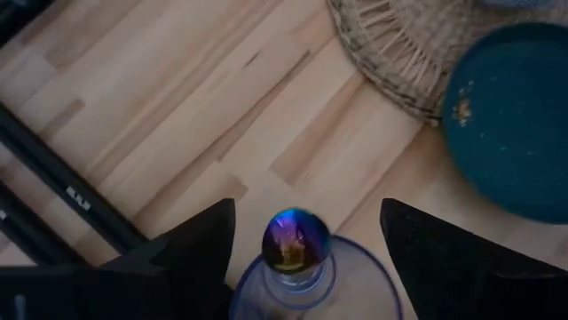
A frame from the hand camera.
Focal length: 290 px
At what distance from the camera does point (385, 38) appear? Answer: 312 mm
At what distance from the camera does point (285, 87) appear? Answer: 305 mm
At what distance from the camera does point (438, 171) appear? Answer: 304 mm
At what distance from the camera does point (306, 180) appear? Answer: 297 mm
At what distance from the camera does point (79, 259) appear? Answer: 269 mm
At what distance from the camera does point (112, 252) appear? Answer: 275 mm
